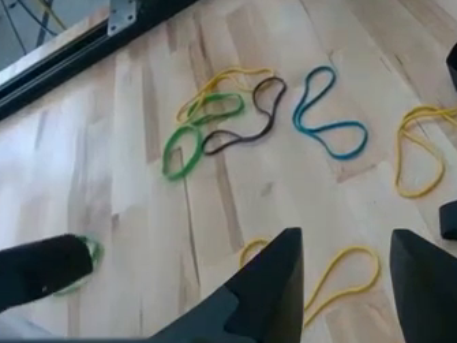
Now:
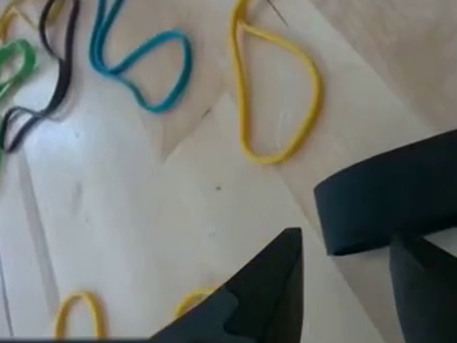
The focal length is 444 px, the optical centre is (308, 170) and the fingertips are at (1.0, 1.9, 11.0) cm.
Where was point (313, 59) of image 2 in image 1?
[440, 156]
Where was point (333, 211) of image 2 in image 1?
[445, 218]
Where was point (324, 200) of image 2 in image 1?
[442, 213]
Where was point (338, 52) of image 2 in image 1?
[454, 157]
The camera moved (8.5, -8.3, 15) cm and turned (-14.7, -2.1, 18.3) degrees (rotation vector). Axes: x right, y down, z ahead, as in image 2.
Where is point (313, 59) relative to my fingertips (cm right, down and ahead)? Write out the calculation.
Same point in image 1: (440, 156)
Lens distortion: small
Corrected for the turn = (440, 156) rotated by (14.7, 2.1, -18.3) degrees = (435, -8)
Parallax in x = 435 - 313 = 122 px
Pixels from centre = 435 - 308 = 127 px
Depth = (focal length * move right - pixels from centre * move ahead) / parallax = (444 * 8.5 - 127 * 15) / 122 = (3774 - 1905) / 122 = 1869 / 122 = 15.3 cm
Right of the camera = (x - centre x) * depth / focal length = (313 - 308) * 15.3 / 444 = 0.2 cm
Down from the camera = (y - centre y) * depth / focal length = (59 - 170) * 15.3 / 444 = -3.8 cm
Offset = (right, down, depth) - fingertips = (0.2, -3.8, 15.3) - (1.0, 1.9, 11.0) = (-0.8, -5.7, 4.3) cm
Would closing now pinch that exact spot? no
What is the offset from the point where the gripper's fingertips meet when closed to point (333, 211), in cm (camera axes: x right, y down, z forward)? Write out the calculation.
Same point in image 1: (445, 218)
Lens distortion: small
Corrected for the turn = (445, 218) rotated by (14.7, 2.1, -18.3) degrees = (455, 55)
Parallax in y = 55 - 211 = -156 px
Pixels from centre = 55 - 170 = -115 px
Depth = (focal length * move down - pixels from centre * move ahead) / parallax = (444 * (-8.3) - (-115) * 15) / (-156) = (-3685.2 - (-1725)) / (-156) = -1960.2 / (-156) = 12.6 cm
Right of the camera = (x - centre x) * depth / focal length = (333 - 308) * 12.6 / 444 = 0.7 cm
Down from the camera = (y - centre y) * depth / focal length = (211 - 170) * 12.6 / 444 = 1.2 cm
Offset = (right, down, depth) - fingertips = (0.7, 1.2, 12.6) - (1.0, 1.9, 11.0) = (-0.3, -0.7, 1.6) cm
Would closing now pinch that exact spot? no
